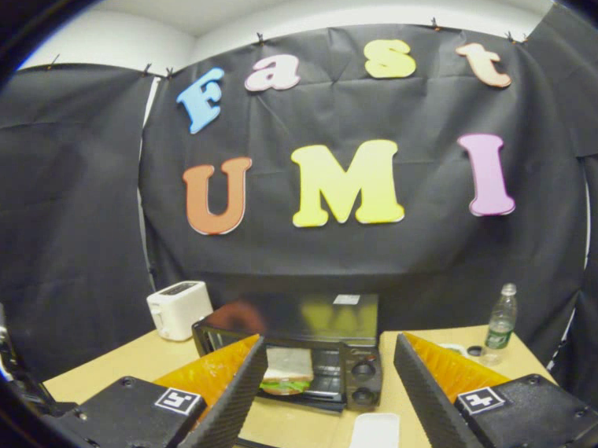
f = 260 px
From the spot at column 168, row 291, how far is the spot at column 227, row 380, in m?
0.788 meters
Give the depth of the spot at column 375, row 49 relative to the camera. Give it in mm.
750 millimeters
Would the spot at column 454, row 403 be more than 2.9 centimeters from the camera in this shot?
yes
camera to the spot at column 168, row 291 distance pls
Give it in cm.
74.2 centimeters
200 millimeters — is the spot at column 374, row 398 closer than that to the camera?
no
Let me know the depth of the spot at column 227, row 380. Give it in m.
0.089 meters
